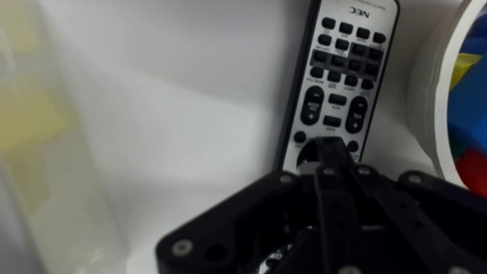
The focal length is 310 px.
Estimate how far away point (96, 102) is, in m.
0.161
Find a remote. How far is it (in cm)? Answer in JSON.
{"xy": [354, 12], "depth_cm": 16.4}
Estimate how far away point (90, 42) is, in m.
0.155
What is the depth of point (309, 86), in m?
0.167
